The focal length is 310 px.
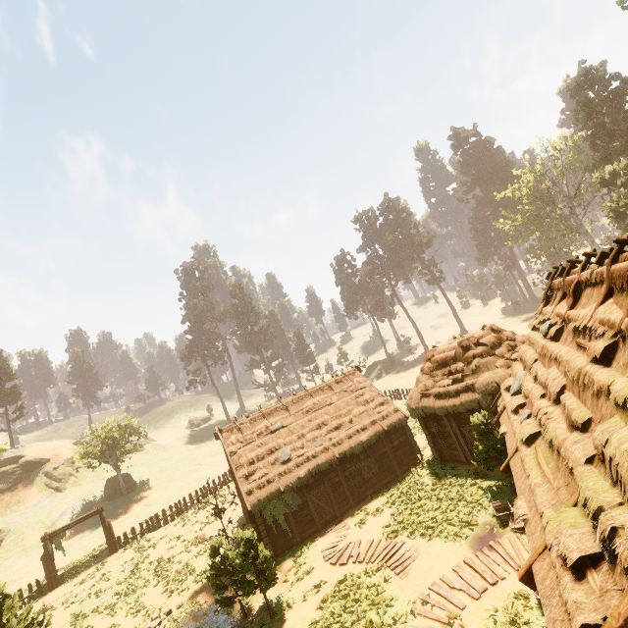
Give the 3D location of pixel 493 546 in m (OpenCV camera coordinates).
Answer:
(6.35, 8.23, 11.13)

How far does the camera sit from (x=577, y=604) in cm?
396

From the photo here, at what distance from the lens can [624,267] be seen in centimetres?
647

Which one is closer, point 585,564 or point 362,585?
point 585,564

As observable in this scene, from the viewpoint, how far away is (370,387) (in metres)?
25.9

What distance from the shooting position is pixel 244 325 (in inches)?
2987

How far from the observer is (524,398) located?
1051cm

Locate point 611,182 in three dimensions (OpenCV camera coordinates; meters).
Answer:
(31.54, -13.98, 33.25)

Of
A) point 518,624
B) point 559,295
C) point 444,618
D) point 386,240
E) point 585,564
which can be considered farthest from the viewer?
point 386,240

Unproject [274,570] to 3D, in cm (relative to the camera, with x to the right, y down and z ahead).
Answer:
(-181, 1168, 1430)

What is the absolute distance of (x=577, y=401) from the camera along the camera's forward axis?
653 cm

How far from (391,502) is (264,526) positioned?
7.47 m

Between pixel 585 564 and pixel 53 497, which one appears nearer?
pixel 585 564

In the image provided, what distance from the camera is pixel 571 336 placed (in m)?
8.70

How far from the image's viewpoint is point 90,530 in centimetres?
3353

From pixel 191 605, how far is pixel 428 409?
56.3ft

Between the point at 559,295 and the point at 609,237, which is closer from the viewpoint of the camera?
the point at 559,295

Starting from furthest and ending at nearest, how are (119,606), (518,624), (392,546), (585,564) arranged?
(119,606) > (392,546) > (518,624) > (585,564)

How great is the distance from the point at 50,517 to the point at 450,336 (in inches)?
3029

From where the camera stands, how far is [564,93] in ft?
253

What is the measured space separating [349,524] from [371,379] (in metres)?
45.7

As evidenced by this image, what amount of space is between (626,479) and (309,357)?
74.4 meters

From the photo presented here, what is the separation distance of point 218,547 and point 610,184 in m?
47.1
